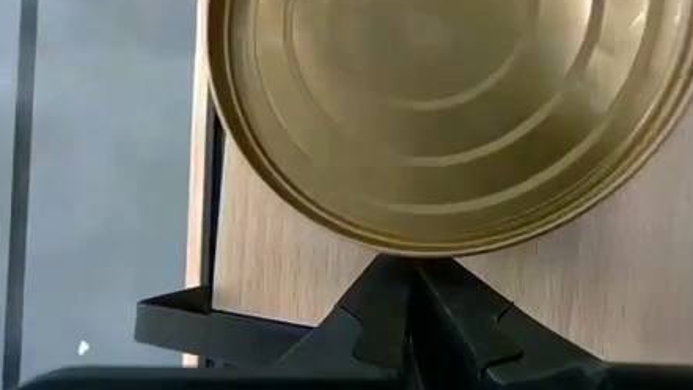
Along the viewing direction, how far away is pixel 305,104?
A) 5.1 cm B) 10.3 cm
B
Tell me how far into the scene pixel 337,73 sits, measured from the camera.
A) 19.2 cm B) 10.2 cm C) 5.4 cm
B
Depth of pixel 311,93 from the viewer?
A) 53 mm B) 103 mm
B
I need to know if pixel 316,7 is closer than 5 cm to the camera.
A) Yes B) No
B
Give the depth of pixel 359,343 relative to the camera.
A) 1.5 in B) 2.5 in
B
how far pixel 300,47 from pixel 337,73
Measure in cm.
0.9 cm
